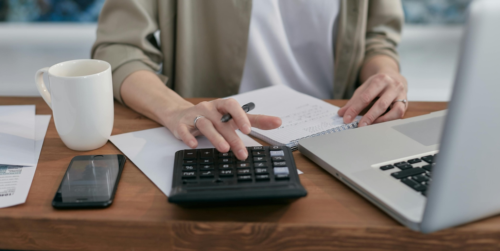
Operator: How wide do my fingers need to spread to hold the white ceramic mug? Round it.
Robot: 8 cm.
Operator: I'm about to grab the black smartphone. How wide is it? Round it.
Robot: 6 cm.
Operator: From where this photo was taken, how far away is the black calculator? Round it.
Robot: 53 cm.
